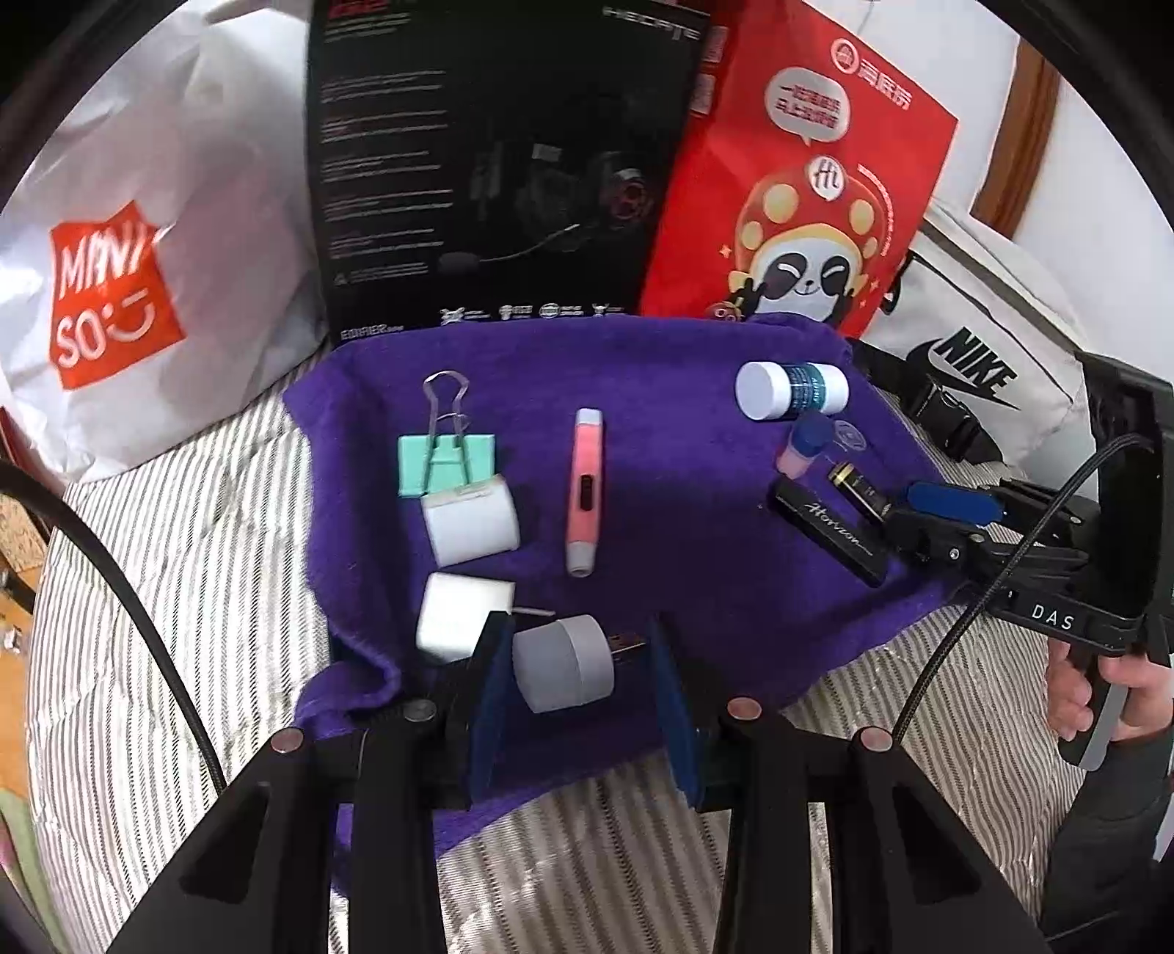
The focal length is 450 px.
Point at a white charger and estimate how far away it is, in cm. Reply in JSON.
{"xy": [461, 612], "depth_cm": 13.7}
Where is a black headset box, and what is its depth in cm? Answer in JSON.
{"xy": [497, 168], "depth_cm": 18.5}
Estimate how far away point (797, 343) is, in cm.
27.8
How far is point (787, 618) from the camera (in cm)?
18.2
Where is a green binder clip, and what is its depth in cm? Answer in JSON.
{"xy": [445, 463], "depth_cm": 18.6}
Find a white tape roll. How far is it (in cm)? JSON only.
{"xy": [469, 525], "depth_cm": 15.8}
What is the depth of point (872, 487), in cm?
22.8
